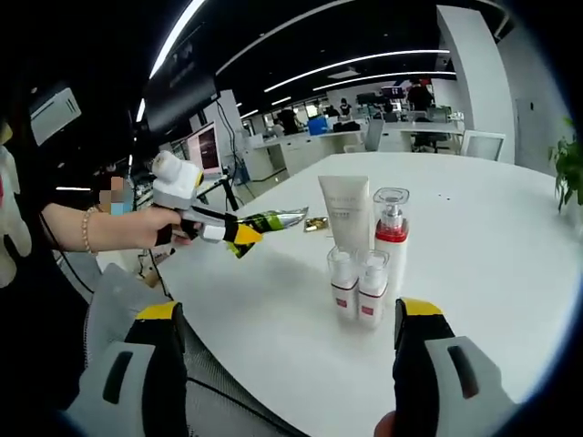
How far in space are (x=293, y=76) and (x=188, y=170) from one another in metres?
5.363

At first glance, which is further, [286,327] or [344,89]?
[344,89]

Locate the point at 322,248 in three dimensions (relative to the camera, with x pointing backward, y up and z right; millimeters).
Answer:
(-404, -64, 71)

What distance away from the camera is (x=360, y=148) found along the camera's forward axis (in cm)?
231.7

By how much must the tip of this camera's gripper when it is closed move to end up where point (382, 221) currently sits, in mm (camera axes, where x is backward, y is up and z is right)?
(-69, 52, 92)

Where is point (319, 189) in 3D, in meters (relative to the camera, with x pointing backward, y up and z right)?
(-0.720, 0.111, 0.115)

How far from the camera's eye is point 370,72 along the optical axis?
12.421 feet

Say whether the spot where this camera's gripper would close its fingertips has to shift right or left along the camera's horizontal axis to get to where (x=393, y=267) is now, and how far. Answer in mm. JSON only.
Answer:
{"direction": "right", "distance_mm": 113}

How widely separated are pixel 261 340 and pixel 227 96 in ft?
17.163

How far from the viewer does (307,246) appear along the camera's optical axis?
0.428 m

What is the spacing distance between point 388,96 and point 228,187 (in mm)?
5000

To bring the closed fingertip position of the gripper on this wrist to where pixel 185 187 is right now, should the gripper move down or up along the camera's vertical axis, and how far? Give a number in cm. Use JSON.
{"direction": "up", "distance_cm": 9.9}

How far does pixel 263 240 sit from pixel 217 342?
0.962 ft

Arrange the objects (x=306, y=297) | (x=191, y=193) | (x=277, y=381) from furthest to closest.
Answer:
(x=306, y=297) → (x=191, y=193) → (x=277, y=381)

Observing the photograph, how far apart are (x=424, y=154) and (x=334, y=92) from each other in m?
4.865

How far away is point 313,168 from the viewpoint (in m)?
1.013

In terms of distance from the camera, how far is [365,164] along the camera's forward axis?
86.7 centimetres

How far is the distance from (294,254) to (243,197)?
300.2cm

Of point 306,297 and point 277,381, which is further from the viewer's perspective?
point 306,297

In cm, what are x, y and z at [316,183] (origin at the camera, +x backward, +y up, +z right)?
(-79.3, 14.9, 11.6)

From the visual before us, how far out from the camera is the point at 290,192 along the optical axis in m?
0.774

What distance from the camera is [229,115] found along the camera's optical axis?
4.086 m

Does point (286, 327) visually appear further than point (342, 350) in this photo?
Yes

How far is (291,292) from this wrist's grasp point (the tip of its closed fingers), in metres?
0.204

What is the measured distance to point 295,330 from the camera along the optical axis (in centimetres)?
24.7

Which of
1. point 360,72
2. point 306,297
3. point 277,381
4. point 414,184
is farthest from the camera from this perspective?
point 360,72

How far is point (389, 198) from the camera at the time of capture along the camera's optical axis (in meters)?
0.182
